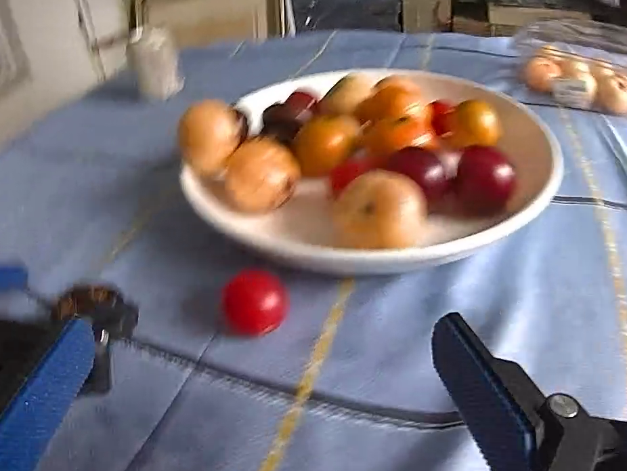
Turn the image a quarter turn anticlockwise: which of the red tomato at (254,299) or the dark fruit at (484,173) is then nearer the right-hand edge?
a. the dark fruit
b. the red tomato
Answer: b
If we keep only the pixel columns to the right of the red tomato at (254,299)'s center, is the dark fruit at (484,173)'s center kept?
a. no
b. yes
Answer: b
With a horizontal ruler's zero at the left edge of the photo, which has the larger reading, the dark fruit at (484,173) or the red tomato at (254,299)?
a. the dark fruit
b. the red tomato
Answer: a
If paint floods the photo upward from the bottom, does the red tomato at (254,299) stay clear of it longer than the dark fruit at (484,173)?
a. no
b. yes
Answer: a
